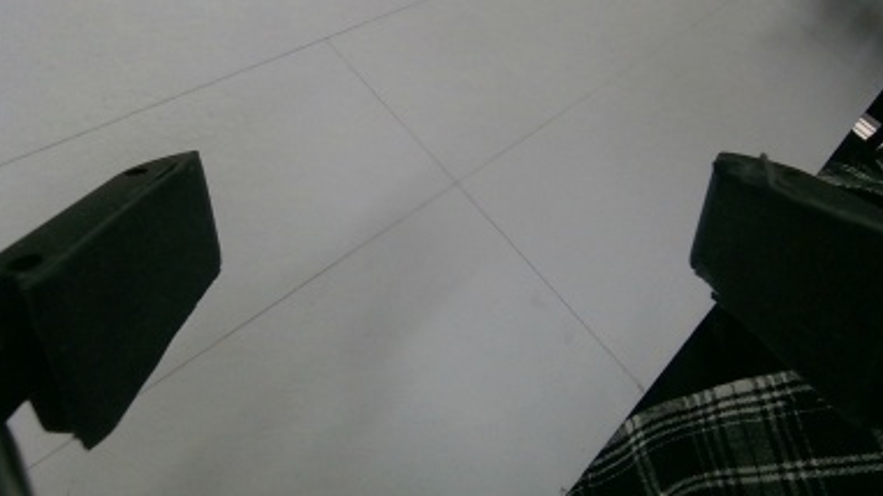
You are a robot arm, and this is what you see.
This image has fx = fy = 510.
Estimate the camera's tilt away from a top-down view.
30°.
